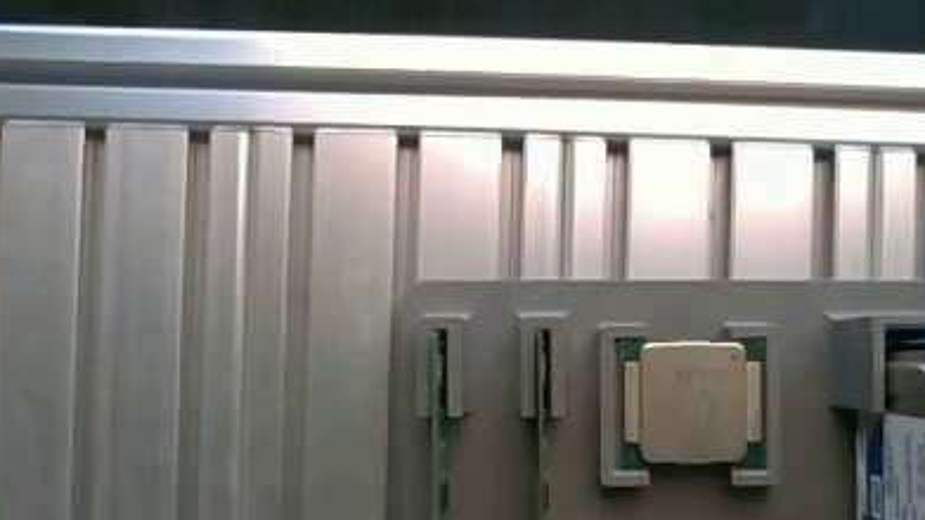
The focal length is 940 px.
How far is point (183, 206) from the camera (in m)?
0.35
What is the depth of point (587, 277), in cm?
35.4
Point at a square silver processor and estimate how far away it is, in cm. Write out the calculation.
Pixel: (689, 410)
Opposite edges: (625, 404), (758, 404)
Size in pixels = 758 - 625 = 133 px
True size ≈ 4.8 cm
Depth = focal length × true size / size in pixels = 940 × 4.8 / 133 = 33.9 cm
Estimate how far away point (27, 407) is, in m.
0.35
